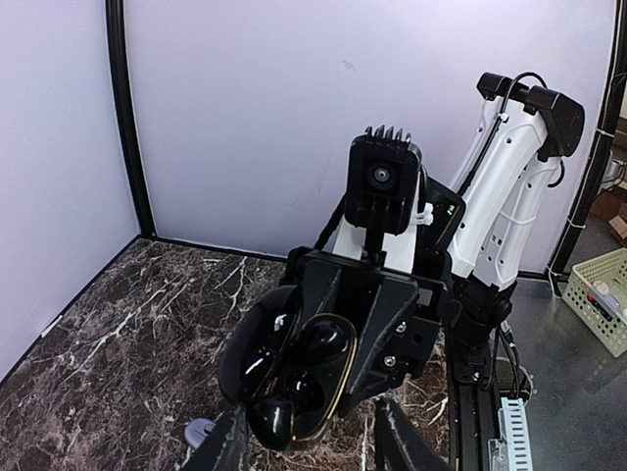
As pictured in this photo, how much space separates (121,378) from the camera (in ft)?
1.441

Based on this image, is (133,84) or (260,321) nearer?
(260,321)

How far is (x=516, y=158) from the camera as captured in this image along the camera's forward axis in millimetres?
274

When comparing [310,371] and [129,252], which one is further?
[129,252]

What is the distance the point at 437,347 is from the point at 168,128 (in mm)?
703

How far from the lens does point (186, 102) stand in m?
0.645

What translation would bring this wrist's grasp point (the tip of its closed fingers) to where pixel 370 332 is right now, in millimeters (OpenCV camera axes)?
(26, -13, 48)

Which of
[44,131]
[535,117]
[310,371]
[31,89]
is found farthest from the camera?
[44,131]

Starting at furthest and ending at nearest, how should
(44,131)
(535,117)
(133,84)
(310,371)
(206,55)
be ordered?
(133,84) → (206,55) → (44,131) → (535,117) → (310,371)

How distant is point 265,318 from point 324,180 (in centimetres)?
57.5

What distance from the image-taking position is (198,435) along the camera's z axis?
35.4cm

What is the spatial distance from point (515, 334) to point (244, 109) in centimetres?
67.3

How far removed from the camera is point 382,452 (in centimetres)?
7.9

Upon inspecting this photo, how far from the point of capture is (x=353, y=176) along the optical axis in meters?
0.169

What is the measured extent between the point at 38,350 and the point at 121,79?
59.0 centimetres

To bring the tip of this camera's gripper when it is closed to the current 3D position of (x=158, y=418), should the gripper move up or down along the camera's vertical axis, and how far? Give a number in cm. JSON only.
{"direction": "down", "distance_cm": 19.9}

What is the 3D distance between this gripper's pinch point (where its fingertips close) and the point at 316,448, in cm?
35.0

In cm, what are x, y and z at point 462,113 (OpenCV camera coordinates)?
(28.2, -22.0, 52.9)

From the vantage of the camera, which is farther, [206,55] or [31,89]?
[206,55]

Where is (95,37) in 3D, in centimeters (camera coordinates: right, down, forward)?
(-44.7, -42.2, 53.1)

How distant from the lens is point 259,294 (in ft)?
2.018

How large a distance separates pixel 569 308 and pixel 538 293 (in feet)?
0.272

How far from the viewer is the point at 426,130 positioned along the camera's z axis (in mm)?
565

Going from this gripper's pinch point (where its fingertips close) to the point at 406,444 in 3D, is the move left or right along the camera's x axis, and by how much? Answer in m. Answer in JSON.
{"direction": "right", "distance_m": 0.021}

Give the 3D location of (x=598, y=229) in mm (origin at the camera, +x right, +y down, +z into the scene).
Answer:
(805, -21, 679)

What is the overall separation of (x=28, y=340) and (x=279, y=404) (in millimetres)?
669

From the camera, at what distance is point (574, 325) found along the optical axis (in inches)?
20.24
